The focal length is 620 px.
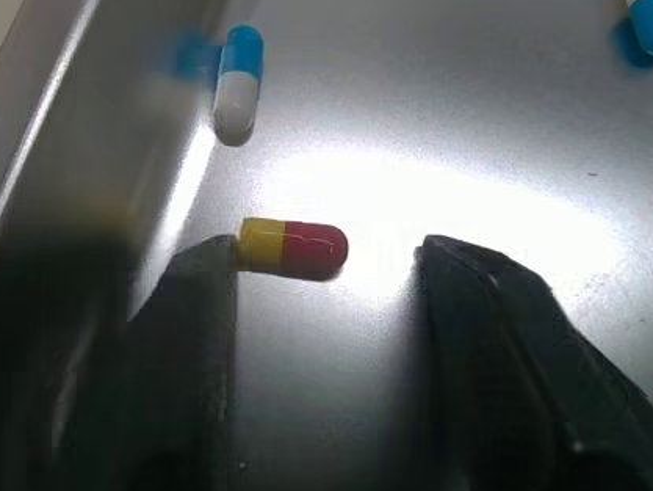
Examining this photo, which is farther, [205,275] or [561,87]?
[561,87]

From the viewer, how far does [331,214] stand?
0.110 meters

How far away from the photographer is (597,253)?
11.0 centimetres

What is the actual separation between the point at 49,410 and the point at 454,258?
0.063 meters

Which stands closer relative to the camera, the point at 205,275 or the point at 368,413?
the point at 205,275

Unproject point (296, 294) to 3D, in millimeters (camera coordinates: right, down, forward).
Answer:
(-5, 8, 106)

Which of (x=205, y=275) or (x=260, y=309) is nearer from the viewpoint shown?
(x=205, y=275)

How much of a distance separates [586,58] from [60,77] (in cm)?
9.7

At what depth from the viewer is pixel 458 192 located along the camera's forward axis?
112mm

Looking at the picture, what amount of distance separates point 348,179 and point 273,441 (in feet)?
0.151

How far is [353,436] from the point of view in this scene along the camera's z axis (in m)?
0.100

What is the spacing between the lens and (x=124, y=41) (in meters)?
0.096

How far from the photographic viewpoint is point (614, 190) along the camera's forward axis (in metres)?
0.113

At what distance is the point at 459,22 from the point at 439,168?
0.105 ft

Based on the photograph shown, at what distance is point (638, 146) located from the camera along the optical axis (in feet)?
0.381

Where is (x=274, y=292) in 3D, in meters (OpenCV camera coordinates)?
(-0.009, 0.008, 0.106)

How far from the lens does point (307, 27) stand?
11.9 centimetres

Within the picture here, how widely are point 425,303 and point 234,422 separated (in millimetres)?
37

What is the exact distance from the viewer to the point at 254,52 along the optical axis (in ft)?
0.367

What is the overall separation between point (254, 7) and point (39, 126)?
5.4 centimetres

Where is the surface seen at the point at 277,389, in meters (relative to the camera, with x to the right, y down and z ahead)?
(-0.008, 0.023, 0.101)
